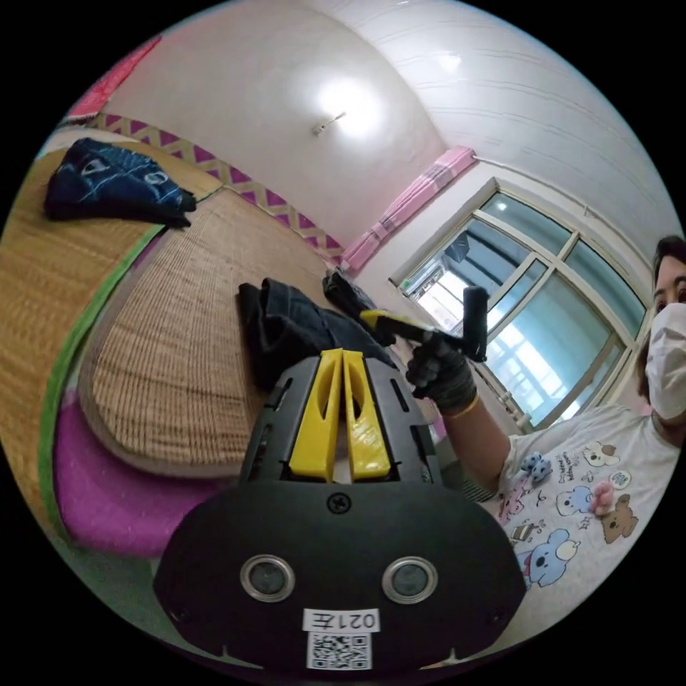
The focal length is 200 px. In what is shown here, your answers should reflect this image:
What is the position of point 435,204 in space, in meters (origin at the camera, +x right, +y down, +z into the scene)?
(1.053, -1.711, 1.908)

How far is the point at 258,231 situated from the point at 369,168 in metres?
1.83

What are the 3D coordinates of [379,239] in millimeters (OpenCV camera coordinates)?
(381, -1298, 2194)

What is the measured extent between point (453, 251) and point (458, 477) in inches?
99.57

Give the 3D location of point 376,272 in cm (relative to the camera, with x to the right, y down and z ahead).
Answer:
(33.6, -87.1, 223.1)

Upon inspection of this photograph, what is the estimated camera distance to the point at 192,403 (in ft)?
0.60

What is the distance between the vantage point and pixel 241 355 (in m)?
0.30

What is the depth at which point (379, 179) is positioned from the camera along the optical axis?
1913 mm

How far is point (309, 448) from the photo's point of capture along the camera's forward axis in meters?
0.07

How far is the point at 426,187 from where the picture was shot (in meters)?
1.81

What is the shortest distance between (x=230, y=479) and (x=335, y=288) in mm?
803

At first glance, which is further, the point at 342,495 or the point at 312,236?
the point at 312,236

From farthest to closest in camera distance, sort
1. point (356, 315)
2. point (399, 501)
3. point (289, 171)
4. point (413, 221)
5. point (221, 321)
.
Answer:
point (413, 221), point (289, 171), point (356, 315), point (221, 321), point (399, 501)

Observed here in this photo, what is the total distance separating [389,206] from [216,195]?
2.11m

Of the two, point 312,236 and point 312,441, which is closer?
point 312,441

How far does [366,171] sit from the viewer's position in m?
1.81

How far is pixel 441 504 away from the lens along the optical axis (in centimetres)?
4.4

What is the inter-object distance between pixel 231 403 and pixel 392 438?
0.750ft

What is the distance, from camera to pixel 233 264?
0.48 meters

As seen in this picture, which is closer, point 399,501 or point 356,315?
point 399,501

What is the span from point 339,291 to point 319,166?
6.101 ft

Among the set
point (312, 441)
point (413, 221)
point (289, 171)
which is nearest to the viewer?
point (312, 441)

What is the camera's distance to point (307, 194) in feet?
6.00
